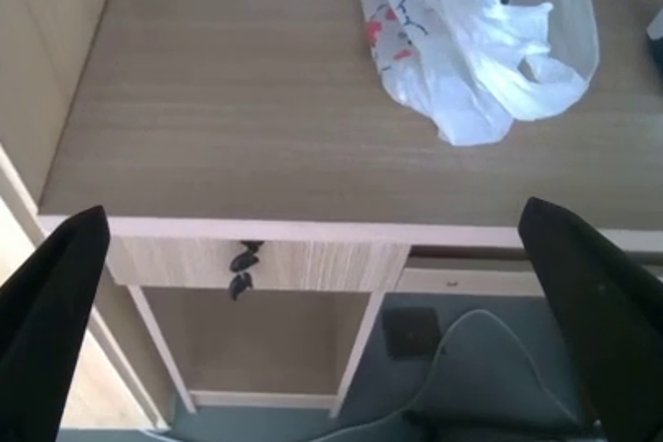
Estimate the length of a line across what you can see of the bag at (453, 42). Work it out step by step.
Real size ≈ 20.3 cm
Edges: (370, 42), (596, 42)
Size in pixels = 596 − 370 = 226 px
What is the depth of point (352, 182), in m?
0.449
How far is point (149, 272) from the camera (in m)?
0.529
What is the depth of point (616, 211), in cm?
43.6
